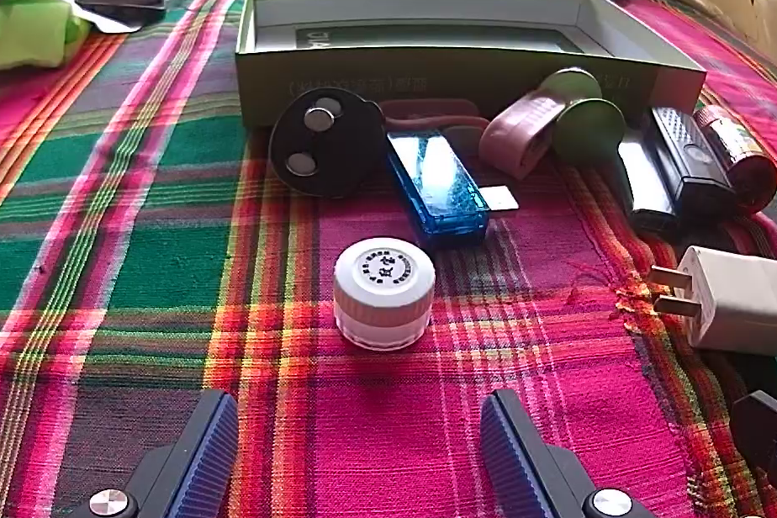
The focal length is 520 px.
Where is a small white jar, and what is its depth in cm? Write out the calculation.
Location: (384, 292)
Edge pixels: (385, 237), (385, 351)
Apparent span = 351 - 237 = 114 px
Physical span ≈ 3.1 cm
Distance = focal length · physical span / apparent span = 520 · 3.1 / 114 = 14.1 cm
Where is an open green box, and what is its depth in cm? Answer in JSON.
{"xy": [441, 68], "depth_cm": 20.5}
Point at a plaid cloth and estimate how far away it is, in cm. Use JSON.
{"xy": [24, 285], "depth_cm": 15.5}
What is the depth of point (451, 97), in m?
0.214
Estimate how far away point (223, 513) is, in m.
0.105
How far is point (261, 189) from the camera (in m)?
0.188
